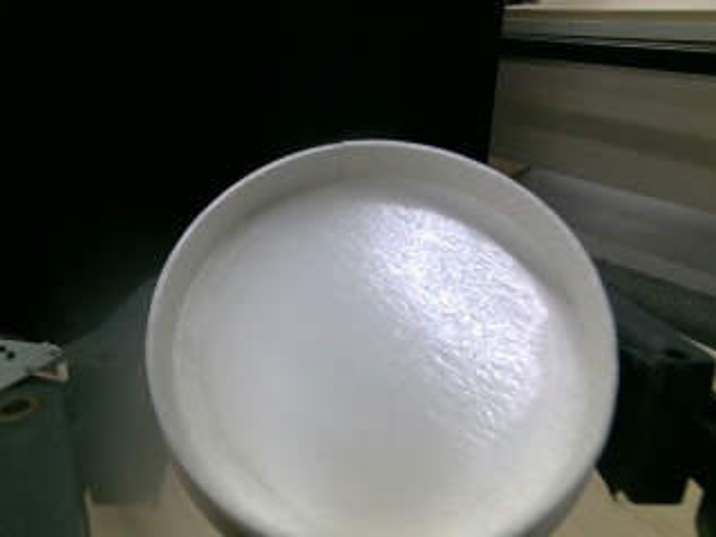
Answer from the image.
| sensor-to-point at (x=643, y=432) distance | 7.5 centimeters |
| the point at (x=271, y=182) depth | 8.9 centimeters |
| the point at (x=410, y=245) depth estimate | 8.9 centimeters |
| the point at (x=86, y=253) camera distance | 72.5 centimeters |
